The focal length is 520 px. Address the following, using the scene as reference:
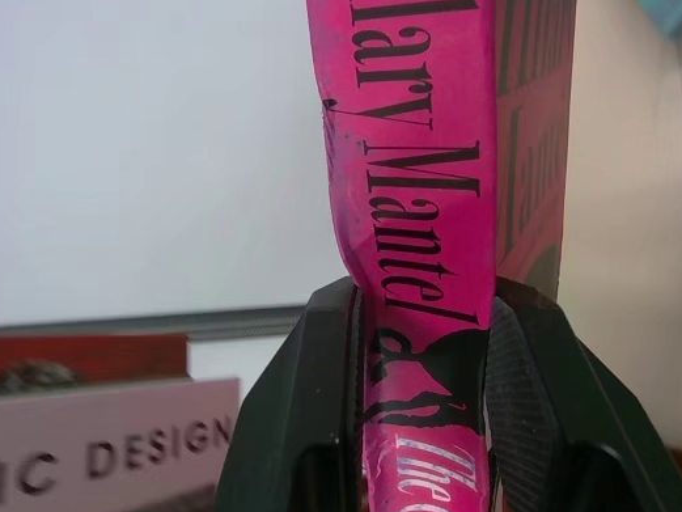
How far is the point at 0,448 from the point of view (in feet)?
0.458

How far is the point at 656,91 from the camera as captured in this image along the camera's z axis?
1.097 feet

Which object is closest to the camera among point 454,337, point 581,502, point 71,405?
point 581,502

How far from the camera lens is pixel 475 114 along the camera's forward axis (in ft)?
0.238

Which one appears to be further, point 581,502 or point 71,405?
point 71,405

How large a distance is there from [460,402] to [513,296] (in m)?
0.023

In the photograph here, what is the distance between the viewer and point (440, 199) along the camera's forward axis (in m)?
0.079

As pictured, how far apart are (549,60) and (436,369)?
0.217 ft

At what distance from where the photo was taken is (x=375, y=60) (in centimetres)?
7.5

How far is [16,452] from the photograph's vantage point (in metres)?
0.144

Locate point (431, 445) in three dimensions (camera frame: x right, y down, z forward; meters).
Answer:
(0.017, 0.036, 0.098)

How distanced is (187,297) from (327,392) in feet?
1.947

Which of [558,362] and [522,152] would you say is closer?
[558,362]

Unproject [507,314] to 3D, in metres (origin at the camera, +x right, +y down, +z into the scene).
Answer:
(0.026, 0.009, 0.081)

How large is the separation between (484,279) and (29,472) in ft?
0.461

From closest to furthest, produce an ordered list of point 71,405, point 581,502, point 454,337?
point 581,502
point 454,337
point 71,405

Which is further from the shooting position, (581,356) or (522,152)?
(522,152)

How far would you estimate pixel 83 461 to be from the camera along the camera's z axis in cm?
16.9

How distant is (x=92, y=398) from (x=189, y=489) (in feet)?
0.241

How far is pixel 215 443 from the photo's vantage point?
0.246 m

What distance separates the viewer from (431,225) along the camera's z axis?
0.268ft

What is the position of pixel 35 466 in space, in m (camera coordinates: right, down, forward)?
(-0.087, 0.060, 0.150)
